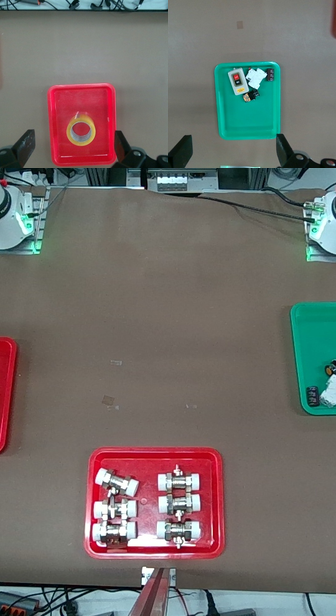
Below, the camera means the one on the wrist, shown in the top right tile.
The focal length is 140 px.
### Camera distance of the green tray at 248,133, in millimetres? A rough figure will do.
632

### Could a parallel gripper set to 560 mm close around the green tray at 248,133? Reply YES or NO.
YES

